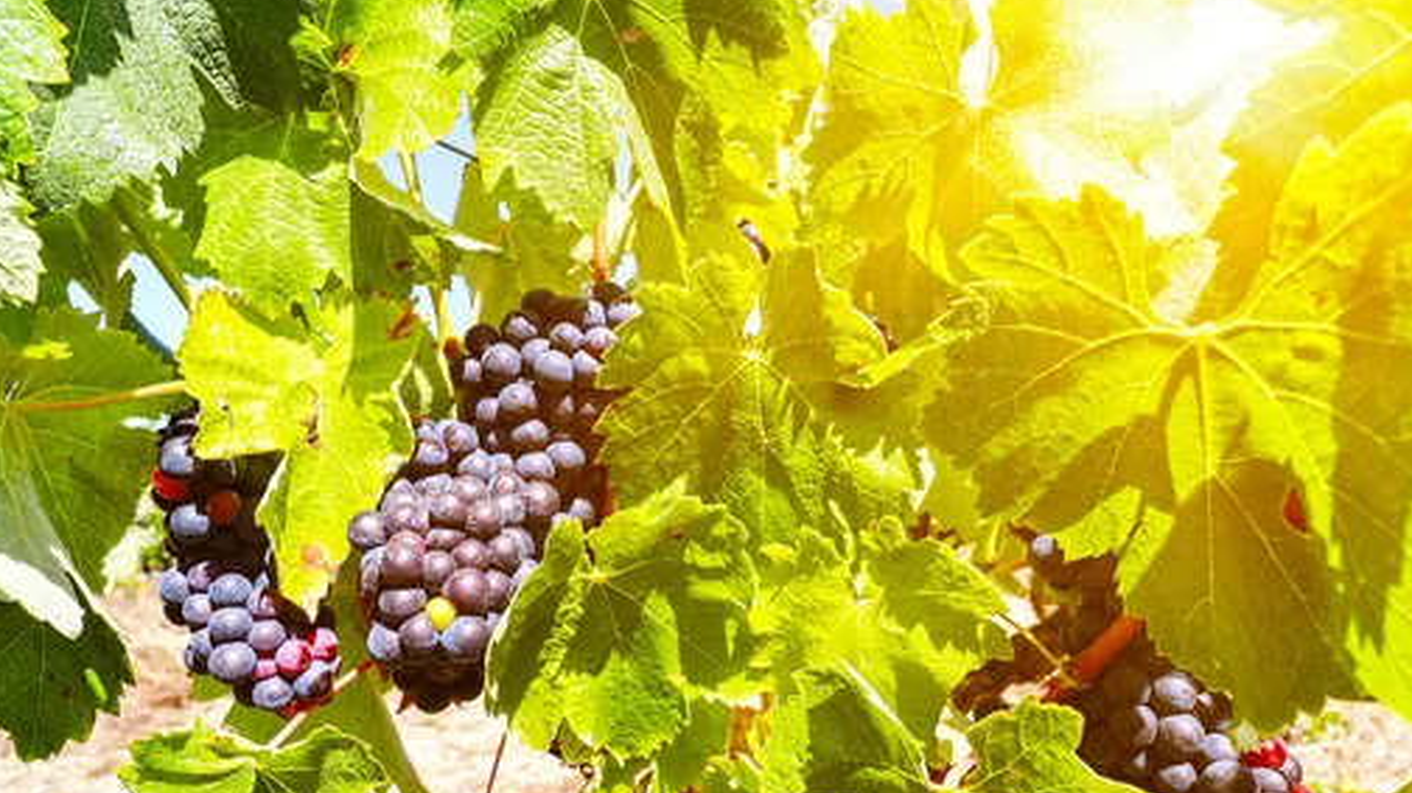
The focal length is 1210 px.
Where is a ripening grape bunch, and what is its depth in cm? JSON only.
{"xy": [486, 491], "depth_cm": 43.7}
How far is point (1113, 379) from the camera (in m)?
0.35
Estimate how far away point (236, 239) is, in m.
0.42
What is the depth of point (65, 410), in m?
0.44
